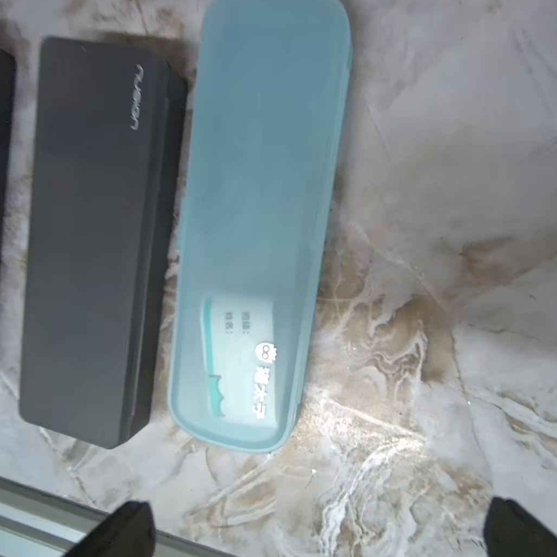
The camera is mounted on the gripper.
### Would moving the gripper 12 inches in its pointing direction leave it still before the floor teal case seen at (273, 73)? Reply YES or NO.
NO

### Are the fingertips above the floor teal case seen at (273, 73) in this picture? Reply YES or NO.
NO

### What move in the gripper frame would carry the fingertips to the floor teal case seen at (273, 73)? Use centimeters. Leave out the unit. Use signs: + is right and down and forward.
(-2.5, -10.5, 13.8)

